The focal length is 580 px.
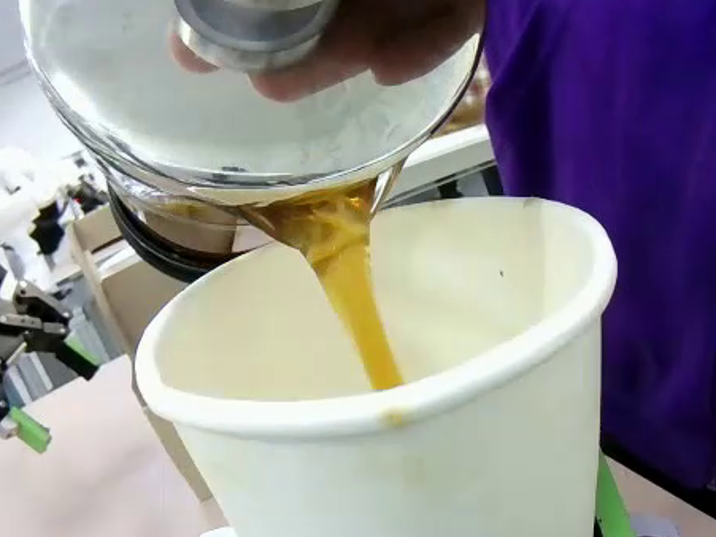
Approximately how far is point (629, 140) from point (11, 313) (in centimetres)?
45.3

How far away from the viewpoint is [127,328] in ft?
1.37

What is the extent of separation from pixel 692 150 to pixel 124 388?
664 mm

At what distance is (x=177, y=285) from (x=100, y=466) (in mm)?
220

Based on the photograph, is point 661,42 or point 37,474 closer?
point 661,42

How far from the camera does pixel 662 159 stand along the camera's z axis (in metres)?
0.23

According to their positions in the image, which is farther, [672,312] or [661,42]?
[672,312]

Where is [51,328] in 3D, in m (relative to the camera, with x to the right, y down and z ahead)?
(-0.262, 0.045, 0.445)

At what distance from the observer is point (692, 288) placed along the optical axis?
0.24 m

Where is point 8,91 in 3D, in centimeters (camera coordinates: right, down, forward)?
(-357.0, -187.5, 499.0)

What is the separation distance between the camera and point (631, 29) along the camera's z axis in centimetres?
22.7

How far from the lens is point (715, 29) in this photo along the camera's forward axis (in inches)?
7.56

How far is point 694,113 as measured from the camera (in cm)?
21.2

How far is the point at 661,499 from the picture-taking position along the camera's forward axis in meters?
0.26

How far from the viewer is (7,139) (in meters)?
5.05

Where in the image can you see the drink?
(350, 291)

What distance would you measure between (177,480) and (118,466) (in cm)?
9.3

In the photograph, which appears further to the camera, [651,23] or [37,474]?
[37,474]
